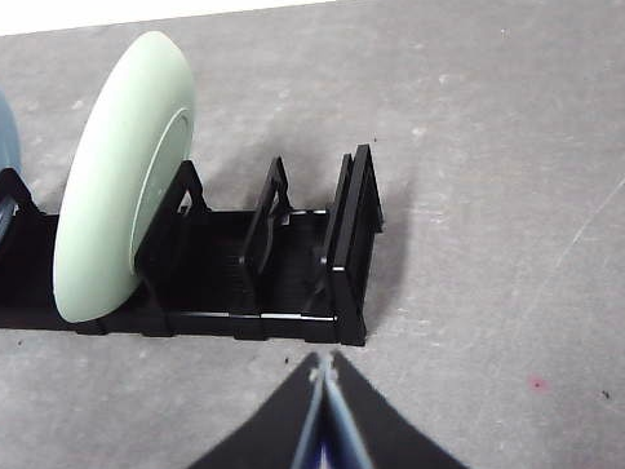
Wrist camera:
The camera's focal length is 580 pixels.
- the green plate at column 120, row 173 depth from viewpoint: 31 cm
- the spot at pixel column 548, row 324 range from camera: 36 cm
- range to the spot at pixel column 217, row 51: 72 cm
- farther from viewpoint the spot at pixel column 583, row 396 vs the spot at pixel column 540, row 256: the spot at pixel column 540, row 256
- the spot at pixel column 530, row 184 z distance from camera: 45 cm
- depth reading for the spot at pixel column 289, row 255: 44 cm
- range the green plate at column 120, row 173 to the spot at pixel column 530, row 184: 30 cm
